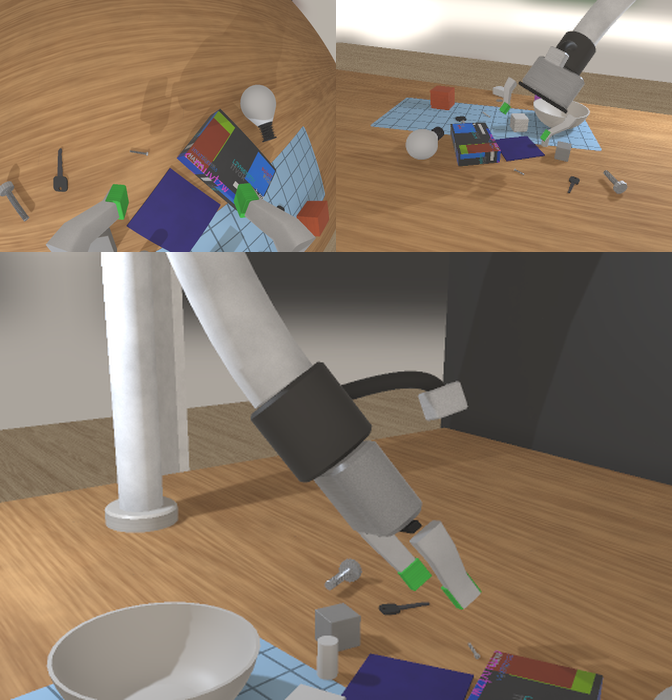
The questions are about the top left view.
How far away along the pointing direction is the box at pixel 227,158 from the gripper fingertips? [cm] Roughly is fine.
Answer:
It's 7 cm.
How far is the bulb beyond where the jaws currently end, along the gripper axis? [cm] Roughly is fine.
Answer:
11 cm.
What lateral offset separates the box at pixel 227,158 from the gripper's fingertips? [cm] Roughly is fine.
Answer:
For the box at pixel 227,158: 6 cm to the right.
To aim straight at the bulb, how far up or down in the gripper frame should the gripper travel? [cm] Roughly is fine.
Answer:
That's 5 cm up, gripper frame.
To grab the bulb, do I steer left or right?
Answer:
For the bulb, it's right.
